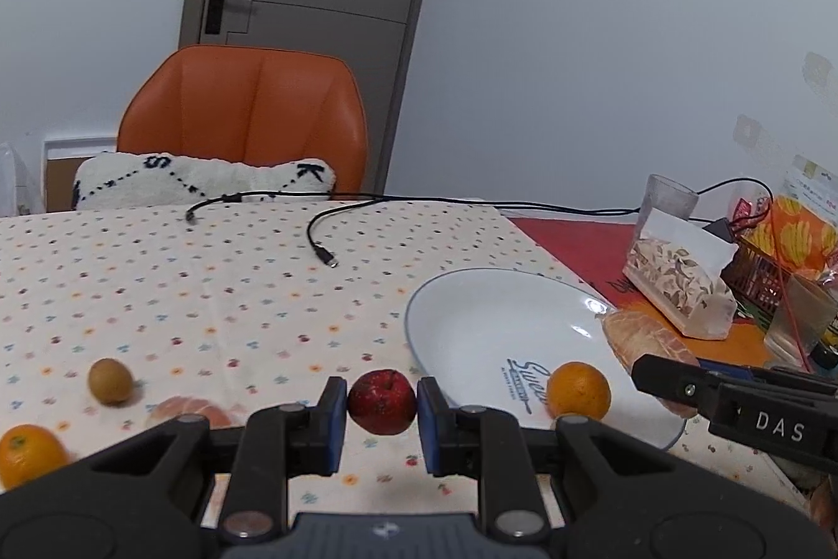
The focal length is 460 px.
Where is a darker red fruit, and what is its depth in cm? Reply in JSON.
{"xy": [381, 400], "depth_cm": 14.1}
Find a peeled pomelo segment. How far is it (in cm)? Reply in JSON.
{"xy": [633, 335], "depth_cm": 20.4}
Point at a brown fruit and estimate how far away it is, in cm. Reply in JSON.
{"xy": [111, 383], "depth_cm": 21.9}
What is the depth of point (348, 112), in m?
0.798
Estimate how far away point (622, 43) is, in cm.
87.7
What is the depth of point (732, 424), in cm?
12.1
